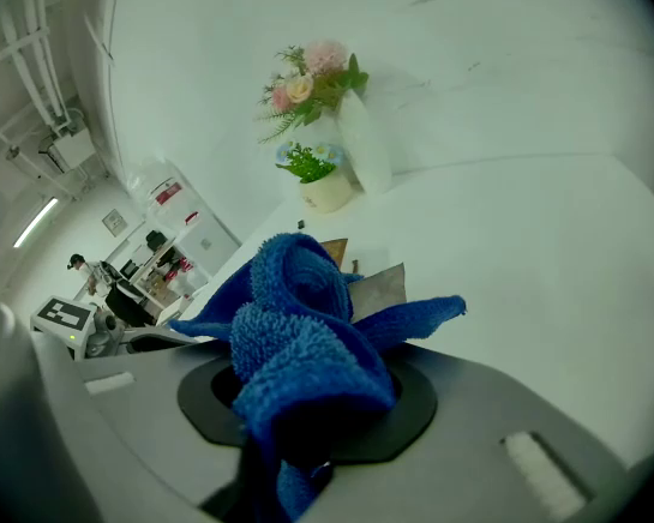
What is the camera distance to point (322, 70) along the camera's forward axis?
6.93 inches

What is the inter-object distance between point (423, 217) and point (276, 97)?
0.289 metres

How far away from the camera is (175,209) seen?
0.834m

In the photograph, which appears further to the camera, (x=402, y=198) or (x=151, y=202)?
(x=151, y=202)

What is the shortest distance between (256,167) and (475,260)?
0.635 meters

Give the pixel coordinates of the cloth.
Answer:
(299, 337)

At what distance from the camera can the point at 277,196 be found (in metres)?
0.603

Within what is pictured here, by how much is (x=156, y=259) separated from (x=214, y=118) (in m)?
2.777

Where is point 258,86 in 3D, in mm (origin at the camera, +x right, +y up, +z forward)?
(-166, 436, 309)

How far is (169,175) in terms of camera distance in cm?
77.1

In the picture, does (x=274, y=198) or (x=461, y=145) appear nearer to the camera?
(x=461, y=145)

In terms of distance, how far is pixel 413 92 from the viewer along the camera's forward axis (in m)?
0.226

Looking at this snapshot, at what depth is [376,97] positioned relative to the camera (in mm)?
258

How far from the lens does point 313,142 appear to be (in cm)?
38.5

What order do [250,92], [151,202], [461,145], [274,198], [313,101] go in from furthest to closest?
[151,202], [274,198], [250,92], [461,145], [313,101]

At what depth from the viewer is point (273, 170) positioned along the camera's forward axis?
0.520m

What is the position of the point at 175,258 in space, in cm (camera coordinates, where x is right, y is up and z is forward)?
(-324.3, -2.2, 315.0)

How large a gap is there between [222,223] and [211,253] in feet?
0.670
